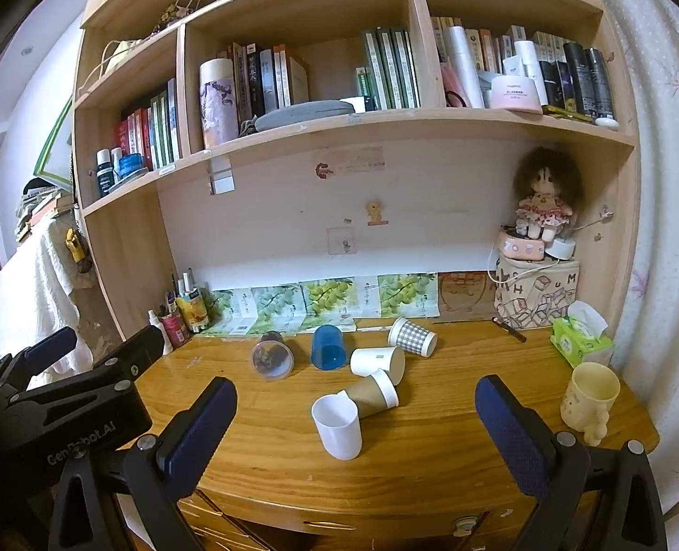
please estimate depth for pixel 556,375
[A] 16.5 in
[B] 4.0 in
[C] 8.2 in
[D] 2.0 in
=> [A]
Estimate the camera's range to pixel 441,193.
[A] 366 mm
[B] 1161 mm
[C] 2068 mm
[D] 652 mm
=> [D]
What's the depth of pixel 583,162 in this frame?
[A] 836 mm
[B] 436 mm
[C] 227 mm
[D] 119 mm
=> [B]
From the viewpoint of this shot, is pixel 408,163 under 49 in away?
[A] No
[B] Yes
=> [B]
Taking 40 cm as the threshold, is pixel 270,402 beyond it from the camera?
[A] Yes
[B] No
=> [A]
